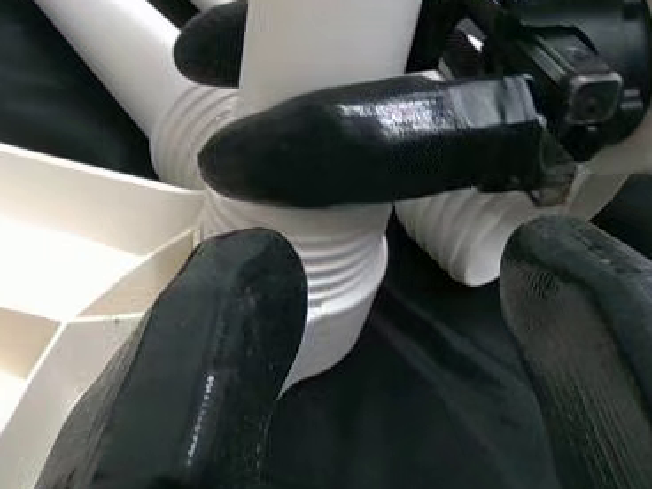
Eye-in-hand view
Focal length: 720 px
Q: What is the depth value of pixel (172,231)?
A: about 208 mm
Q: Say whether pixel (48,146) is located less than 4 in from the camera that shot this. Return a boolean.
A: false
